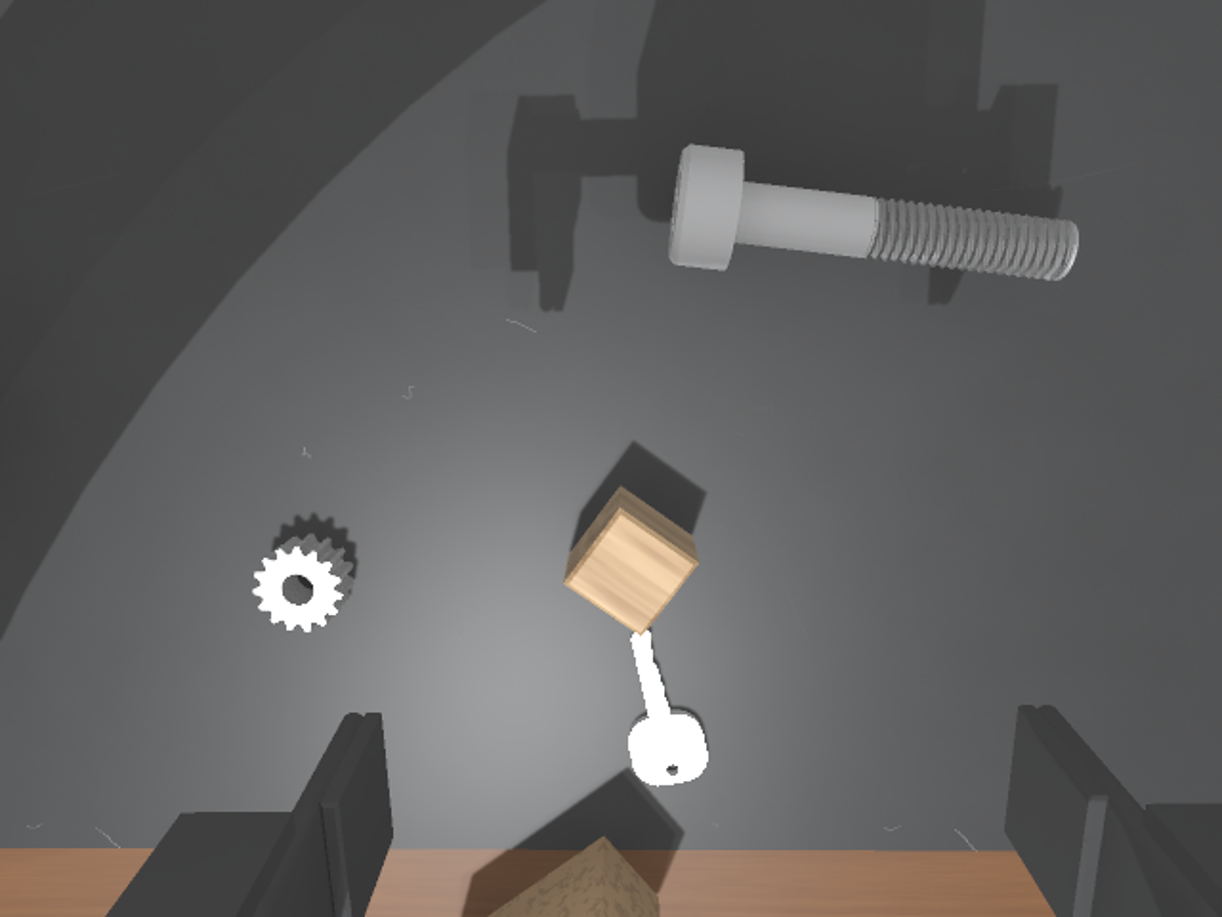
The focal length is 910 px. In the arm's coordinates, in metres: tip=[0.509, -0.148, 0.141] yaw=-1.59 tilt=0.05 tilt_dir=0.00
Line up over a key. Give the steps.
Key: pixel (663, 728)
Where the gripper would land: (665, 549)
Error right in the image ≈ -0.001 m
Error up in the image ≈ -0.066 m
Image right, in the arm's axes = (cos(yaw), sin(yaw)) = (cos(-1.59), sin(-1.59)) = (-0.019, -1.000)
Image up, in the arm's axes = (-sin(yaw), cos(yaw)) = (1.000, -0.019)
Move = error right × image right + error up × image up = -0.001 × (-0.019, -1.000) + (-0.066) × (1.000, -0.019) = (-0.066, 0.002) m
Goal = tip + move = (0.509, -0.148) + (-0.066, 0.002) = (0.443, -0.146) m
Distance to move = √((-0.066)² + 0.002²) = 0.066 m
Lined up before moving (within 0.02 m)? 0.066 ≥ 0.02, so no
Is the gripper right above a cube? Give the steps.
Cube: pixel (631, 560)
Where the gripper would land: (665, 549)
Error right in the image ≈ -0.010 m
Error up in the image ≈ -0.003 m
Image right, in the arm's axes = (cos(yaw), sin(yaw)) = (cos(-1.59), sin(-1.59)) = (-0.019, -1.000)
Image up, in the arm's axes = (-sin(yaw), cos(yaw)) = (1.000, -0.019)
Move = error right × image right + error up × image up = -0.010 × (-0.019, -1.000) + (-0.003) × (1.000, -0.019) = (-0.003, 0.010) m
Goal = tip + move = (0.509, -0.148) + (-0.003, 0.010) = (0.506, -0.138) m
Distance to move = √((-0.003)² + 0.010²) = 0.010 m
Lined up (within 0.02 m)? 0.010 < 0.02, so yes
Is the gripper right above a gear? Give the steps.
Gear: pixel (294, 593)
Where the gripper would land: (665, 549)
Error right in the image ≈ -0.110 m
Error up in the image ≈ -0.019 m
Image right, in the arm's axes = (cos(yaw), sin(yaw)) = (cos(-1.59), sin(-1.59)) = (-0.019, -1.000)
Image up, in the arm's axes = (-sin(yaw), cos(yaw)) = (1.000, -0.019)
Move = error right × image right + error up × image up = -0.110 × (-0.019, -1.000) + (-0.019) × (1.000, -0.019) = (-0.017, 0.110) m
Goal = tip + move = (0.509, -0.148) + (-0.017, 0.110) = (0.492, -0.038) m
Distance to move = √((-0.017)² + 0.110²) = 0.111 m
Lined up (within 0.02 m)? 0.111 ≥ 0.02, so no
